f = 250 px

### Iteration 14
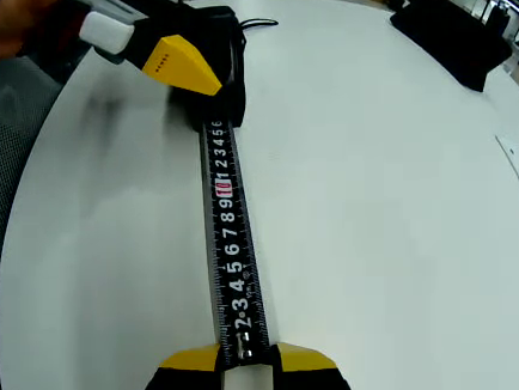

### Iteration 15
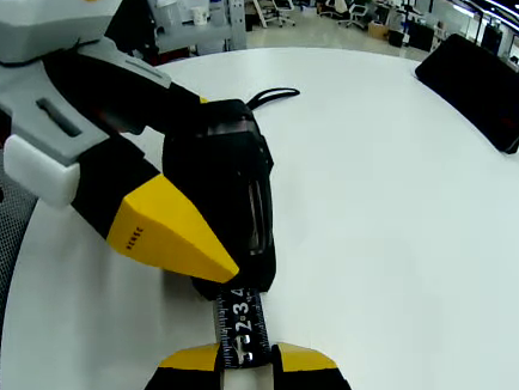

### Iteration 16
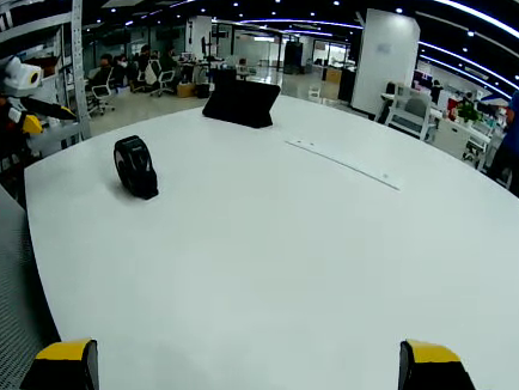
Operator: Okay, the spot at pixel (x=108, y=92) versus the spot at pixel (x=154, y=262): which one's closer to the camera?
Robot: the spot at pixel (x=154, y=262)
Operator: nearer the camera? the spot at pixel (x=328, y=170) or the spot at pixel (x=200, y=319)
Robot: the spot at pixel (x=200, y=319)
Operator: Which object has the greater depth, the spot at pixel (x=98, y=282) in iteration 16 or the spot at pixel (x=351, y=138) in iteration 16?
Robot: the spot at pixel (x=351, y=138) in iteration 16
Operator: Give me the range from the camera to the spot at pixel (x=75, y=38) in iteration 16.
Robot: 739 mm
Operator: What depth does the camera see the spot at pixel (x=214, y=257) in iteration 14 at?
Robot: 127 mm
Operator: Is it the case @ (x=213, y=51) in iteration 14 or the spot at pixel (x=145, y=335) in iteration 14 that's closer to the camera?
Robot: the spot at pixel (x=145, y=335) in iteration 14
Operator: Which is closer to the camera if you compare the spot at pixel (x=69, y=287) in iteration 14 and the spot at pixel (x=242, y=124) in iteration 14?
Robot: the spot at pixel (x=69, y=287) in iteration 14
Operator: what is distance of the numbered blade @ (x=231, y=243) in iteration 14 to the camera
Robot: 132 mm
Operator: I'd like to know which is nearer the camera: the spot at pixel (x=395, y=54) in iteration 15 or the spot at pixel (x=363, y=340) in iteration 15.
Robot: the spot at pixel (x=363, y=340) in iteration 15
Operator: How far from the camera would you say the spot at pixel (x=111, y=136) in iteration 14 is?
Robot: 193 mm
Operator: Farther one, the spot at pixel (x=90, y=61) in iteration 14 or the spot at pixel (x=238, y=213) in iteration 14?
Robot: the spot at pixel (x=90, y=61) in iteration 14
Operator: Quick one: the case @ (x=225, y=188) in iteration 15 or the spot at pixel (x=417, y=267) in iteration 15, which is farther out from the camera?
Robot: the spot at pixel (x=417, y=267) in iteration 15
